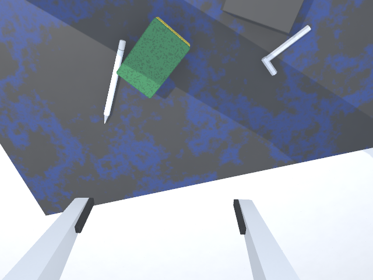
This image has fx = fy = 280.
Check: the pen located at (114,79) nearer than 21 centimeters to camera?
No.
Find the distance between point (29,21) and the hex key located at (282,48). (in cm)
My estimate is 33.8 centimeters.
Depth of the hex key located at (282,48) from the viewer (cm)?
Somewhere near 37.1 centimeters.
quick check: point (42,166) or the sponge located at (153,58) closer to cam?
The sponge located at (153,58) is closest.
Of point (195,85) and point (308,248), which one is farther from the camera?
point (308,248)
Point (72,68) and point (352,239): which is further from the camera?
Point (352,239), I'd say.
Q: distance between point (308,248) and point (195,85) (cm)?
Roughly 131.2 centimeters in a straight line.
